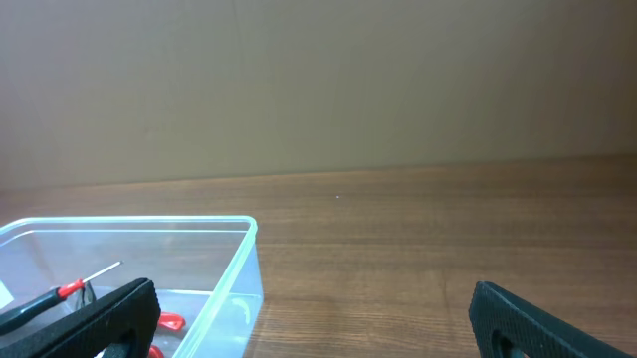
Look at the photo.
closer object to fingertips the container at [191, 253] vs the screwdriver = The container.
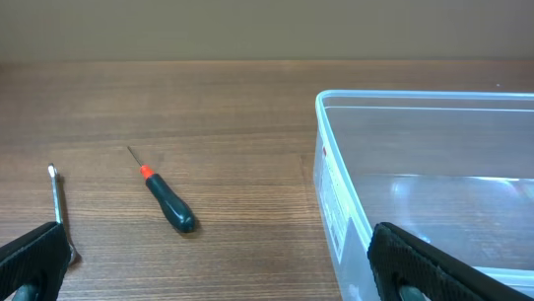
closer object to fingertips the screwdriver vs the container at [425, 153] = The screwdriver.
